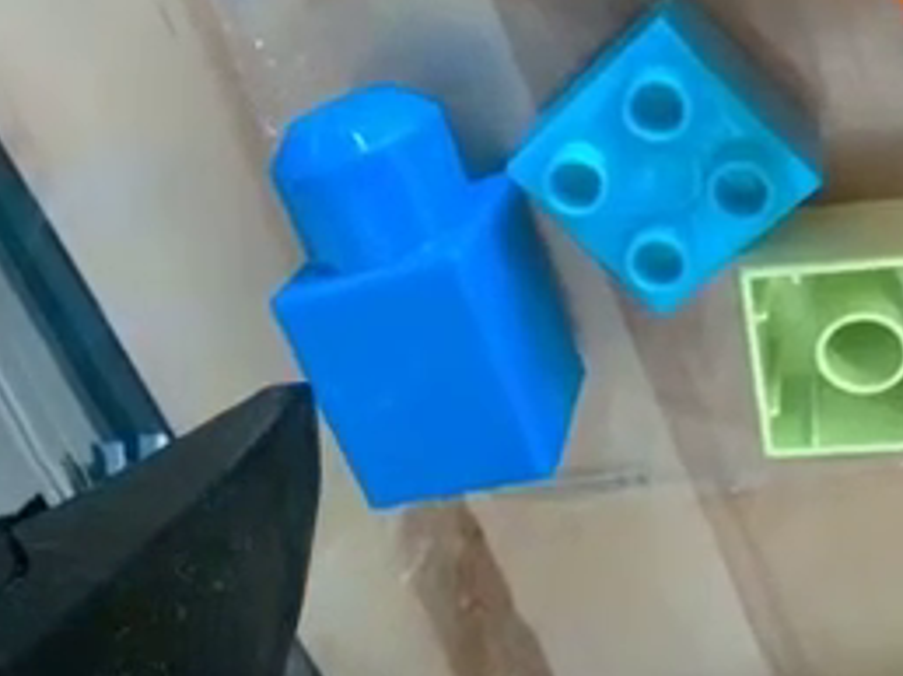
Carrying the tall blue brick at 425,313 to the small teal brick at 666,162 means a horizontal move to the right in the frame.
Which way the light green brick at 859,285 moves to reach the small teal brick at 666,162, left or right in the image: left.
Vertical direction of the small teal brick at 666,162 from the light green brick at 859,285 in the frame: up
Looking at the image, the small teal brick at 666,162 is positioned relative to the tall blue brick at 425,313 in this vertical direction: up.
